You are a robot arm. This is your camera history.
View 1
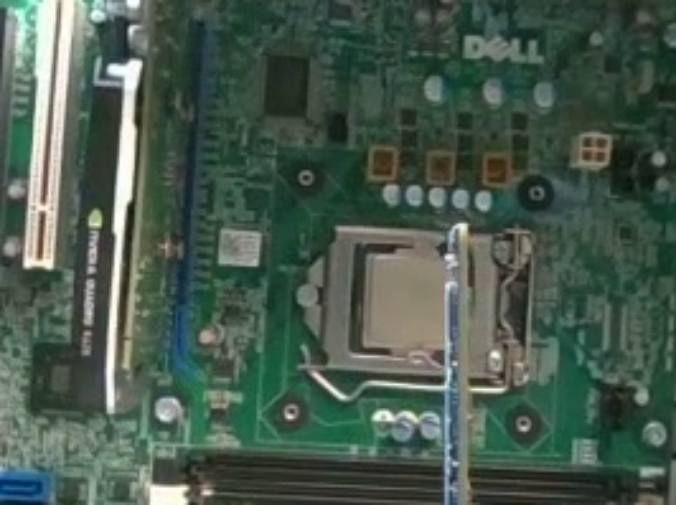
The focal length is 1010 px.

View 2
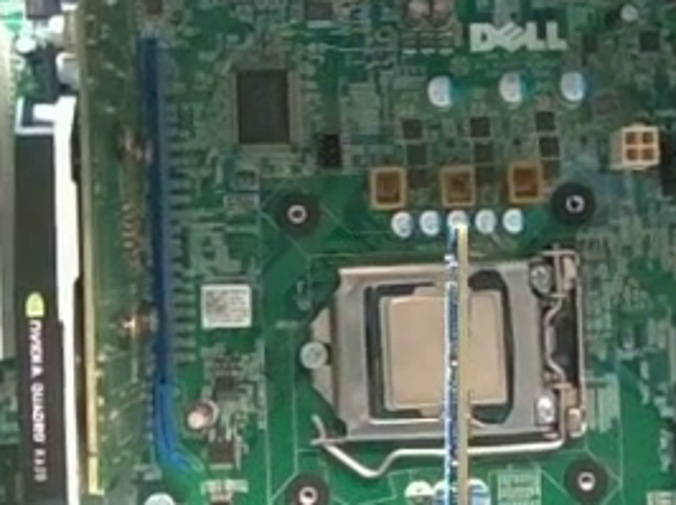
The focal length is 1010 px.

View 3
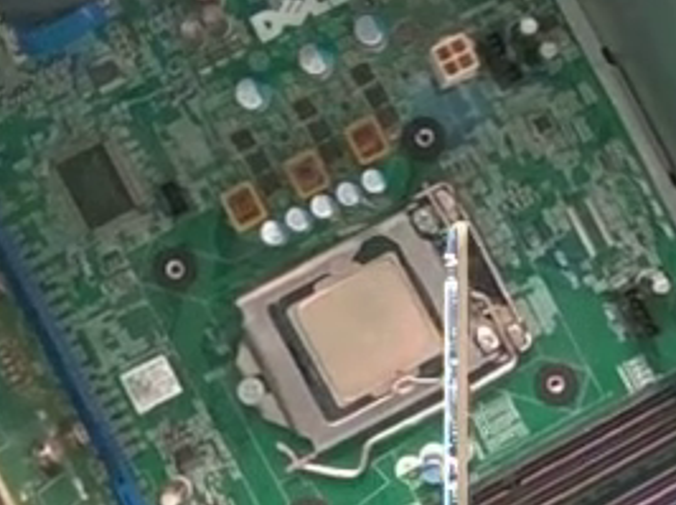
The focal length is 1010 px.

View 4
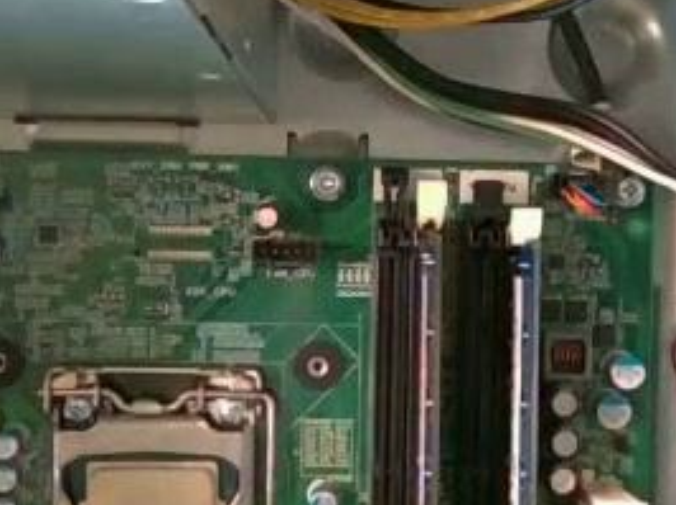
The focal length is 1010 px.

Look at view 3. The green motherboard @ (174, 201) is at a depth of 263 mm.
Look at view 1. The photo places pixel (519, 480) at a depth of 319 mm.
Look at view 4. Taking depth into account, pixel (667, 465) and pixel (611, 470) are 24 mm apart.
